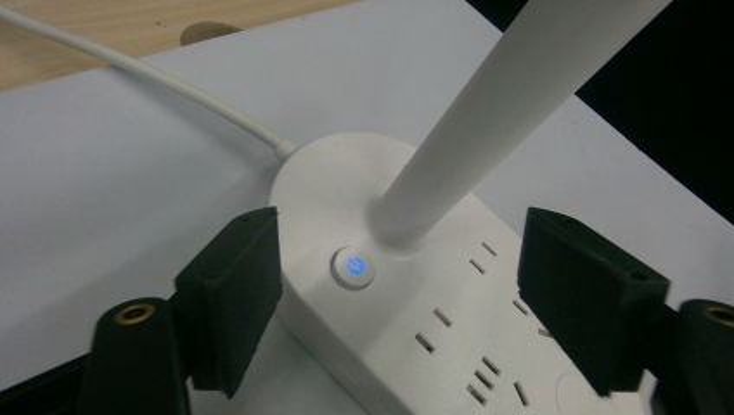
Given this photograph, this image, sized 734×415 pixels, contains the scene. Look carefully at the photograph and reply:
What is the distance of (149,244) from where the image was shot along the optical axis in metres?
0.14

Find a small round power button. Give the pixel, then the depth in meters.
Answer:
(352, 267), 0.134 meters

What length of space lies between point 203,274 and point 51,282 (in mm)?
97

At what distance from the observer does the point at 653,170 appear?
33.2 cm

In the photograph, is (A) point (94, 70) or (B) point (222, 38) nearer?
(A) point (94, 70)

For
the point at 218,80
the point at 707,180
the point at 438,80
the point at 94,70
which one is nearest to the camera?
the point at 94,70

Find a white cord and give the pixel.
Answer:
(148, 73)

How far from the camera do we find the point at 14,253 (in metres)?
0.13

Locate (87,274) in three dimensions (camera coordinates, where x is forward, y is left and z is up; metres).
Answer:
(0.130, 0.098, -0.023)

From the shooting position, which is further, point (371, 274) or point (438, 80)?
point (438, 80)

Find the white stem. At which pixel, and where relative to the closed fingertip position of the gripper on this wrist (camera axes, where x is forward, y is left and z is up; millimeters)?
(511,104), offset (-23, -25, 32)

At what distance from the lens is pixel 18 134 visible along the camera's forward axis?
0.480ft

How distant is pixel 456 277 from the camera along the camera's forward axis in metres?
0.15

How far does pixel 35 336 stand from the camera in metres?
0.12

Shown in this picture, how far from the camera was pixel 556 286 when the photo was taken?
0.08 metres

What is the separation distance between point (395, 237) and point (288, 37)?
167 millimetres

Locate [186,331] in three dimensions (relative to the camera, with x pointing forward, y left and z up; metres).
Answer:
(0.068, 0.033, -0.022)

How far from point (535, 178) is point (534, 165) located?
0.041 ft

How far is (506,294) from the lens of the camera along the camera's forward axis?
0.512ft

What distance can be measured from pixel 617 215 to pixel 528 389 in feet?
0.64
